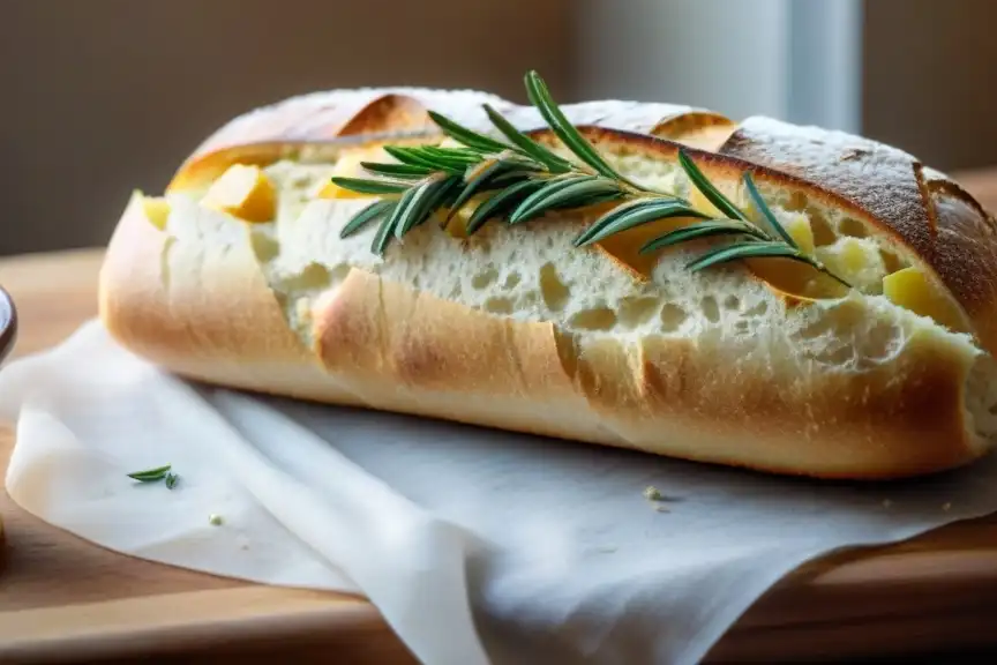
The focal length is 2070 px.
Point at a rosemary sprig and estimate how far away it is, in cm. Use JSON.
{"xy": [555, 188], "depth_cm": 50.7}
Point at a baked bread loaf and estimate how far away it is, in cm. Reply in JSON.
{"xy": [602, 313], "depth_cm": 50.4}
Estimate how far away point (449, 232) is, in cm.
52.5
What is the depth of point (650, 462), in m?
0.510
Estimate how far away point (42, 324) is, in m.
0.637
